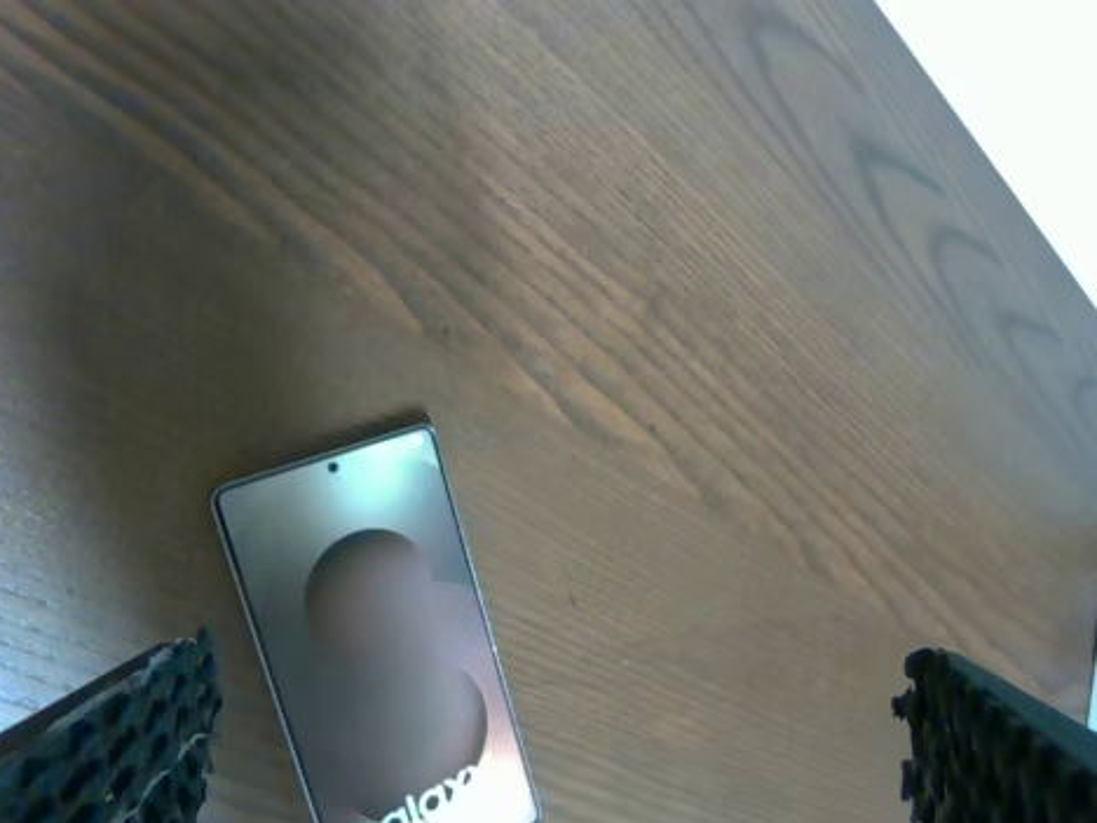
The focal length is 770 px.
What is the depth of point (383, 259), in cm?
27.8
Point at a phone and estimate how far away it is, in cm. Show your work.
Location: (341, 528)
Endpoints: (274, 687), (488, 625)
Size in the image = sqrt((488 - 274)^2 + (687 - 625)^2) = 223 px
Actual size: about 7.7 cm
Distance from the camera = focal length * actual size / size in the image = 770 * 7.7 / 223 = 26.6 cm
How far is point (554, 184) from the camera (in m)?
0.326
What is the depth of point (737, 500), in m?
0.387
